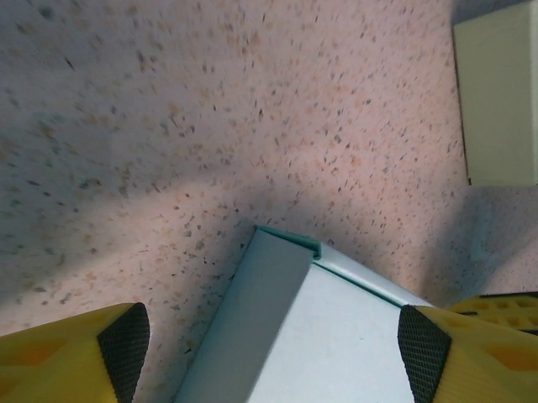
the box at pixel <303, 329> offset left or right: 1 cm right
